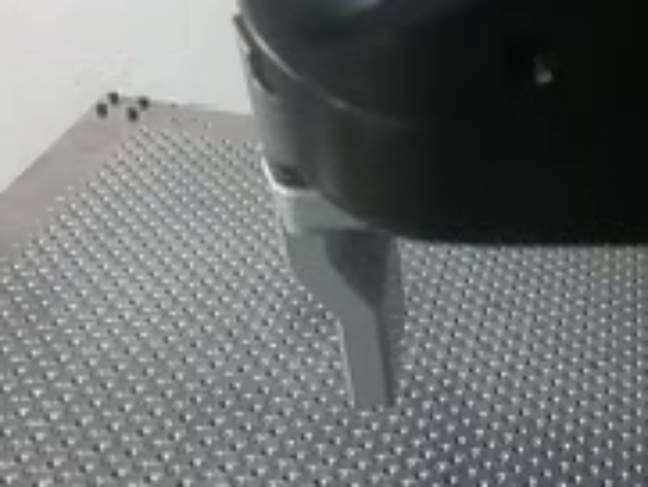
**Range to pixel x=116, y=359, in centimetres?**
~78.6 cm

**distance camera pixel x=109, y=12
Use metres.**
~1.632 m

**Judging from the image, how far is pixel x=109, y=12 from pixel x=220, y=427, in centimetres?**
~103.4 cm

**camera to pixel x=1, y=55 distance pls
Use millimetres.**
~1714 mm

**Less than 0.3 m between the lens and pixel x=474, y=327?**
no

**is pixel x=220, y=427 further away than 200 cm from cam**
no

